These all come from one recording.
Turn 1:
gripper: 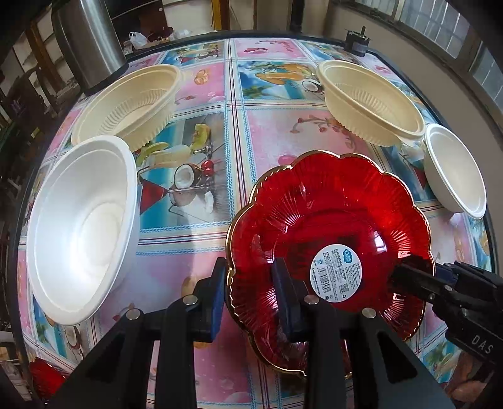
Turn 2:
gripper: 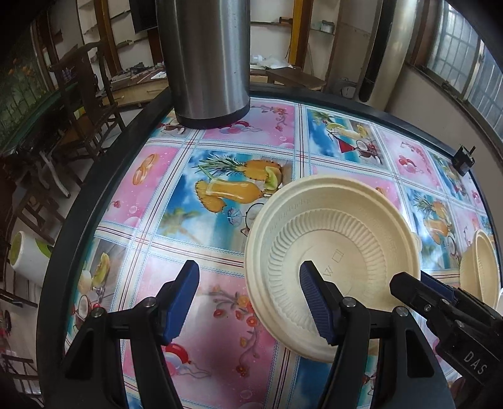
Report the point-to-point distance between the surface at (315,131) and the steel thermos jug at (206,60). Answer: roughly 185 millimetres
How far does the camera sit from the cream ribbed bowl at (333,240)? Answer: Depth: 172 millimetres.
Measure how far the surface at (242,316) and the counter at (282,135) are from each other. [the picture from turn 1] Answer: 157 millimetres
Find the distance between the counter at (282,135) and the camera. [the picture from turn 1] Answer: Estimated at 174 millimetres.
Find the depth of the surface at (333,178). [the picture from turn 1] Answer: Depth: 136 millimetres.
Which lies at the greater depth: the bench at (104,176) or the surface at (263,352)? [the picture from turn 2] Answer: My answer is the bench at (104,176).
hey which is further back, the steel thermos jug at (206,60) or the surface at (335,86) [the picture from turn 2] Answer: The surface at (335,86) sits farther back.
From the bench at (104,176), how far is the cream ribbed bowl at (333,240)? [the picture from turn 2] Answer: Around 295 millimetres.
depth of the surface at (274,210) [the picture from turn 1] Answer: Approximately 132 millimetres.
